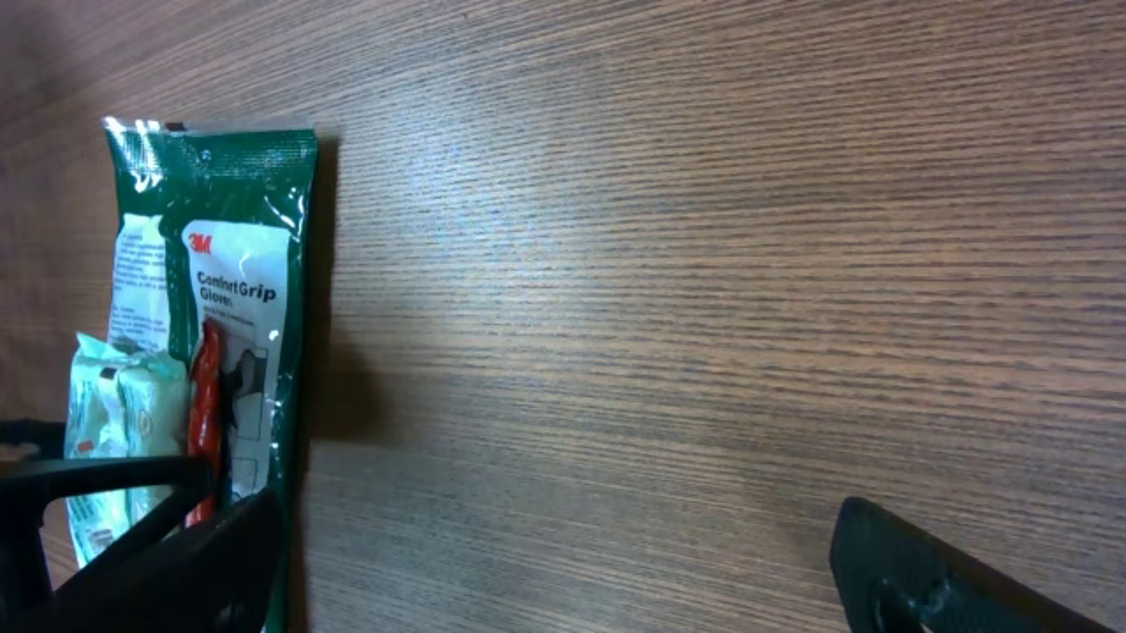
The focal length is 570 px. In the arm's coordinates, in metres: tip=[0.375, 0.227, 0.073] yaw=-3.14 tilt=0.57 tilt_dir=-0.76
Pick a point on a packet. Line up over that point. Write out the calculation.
Packet: pixel (213, 181)
Where the gripper would land: (674, 420)
Offset right in the image ~ -0.194 m
Offset up in the image ~ 0.083 m
Image right, in the arm's axes = (cos(yaw), sin(yaw)) = (cos(-3.14), sin(-3.14)) = (-1.000, -0.002)
Image up, in the arm's axes = (-sin(yaw), cos(yaw)) = (0.002, -1.000)
Move = offset right * image right + offset up * image up = -0.194 * (-1.000, -0.002) + 0.083 * (0.002, -1.000) = (0.194, -0.083) m
New position = tip + move = (0.375, 0.227) + (0.194, -0.083) = (0.569, 0.144) m
Length of the move = sqrt(0.194**2 + (-0.083)**2) = 0.211 m
Lined up to begin with (within 0.02 m)? 0.211 >= 0.02, so no
